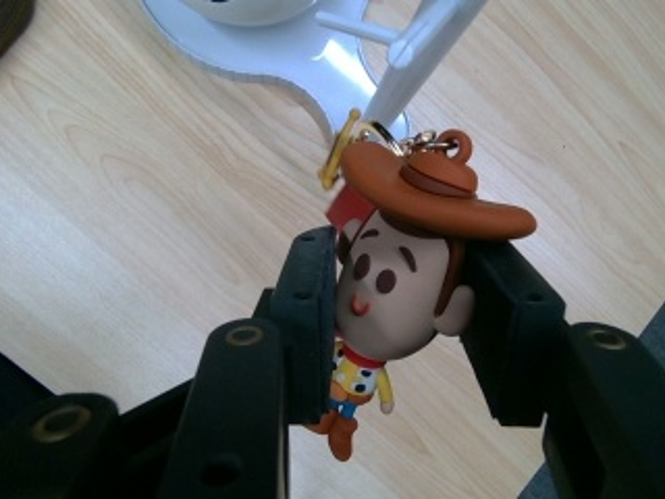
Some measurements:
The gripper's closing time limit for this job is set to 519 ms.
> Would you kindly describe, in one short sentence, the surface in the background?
It is a light surface with a wood-grain pattern.
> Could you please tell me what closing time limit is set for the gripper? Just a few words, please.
519 ms
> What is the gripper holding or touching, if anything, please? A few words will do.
A cowboy figure keychain
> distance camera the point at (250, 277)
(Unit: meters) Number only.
0.328
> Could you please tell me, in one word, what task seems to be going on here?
Grasping
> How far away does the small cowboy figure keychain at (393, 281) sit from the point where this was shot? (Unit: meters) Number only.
0.093
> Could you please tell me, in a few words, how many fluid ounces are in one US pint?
16 US fluid ounces
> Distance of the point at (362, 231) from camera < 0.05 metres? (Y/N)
N.
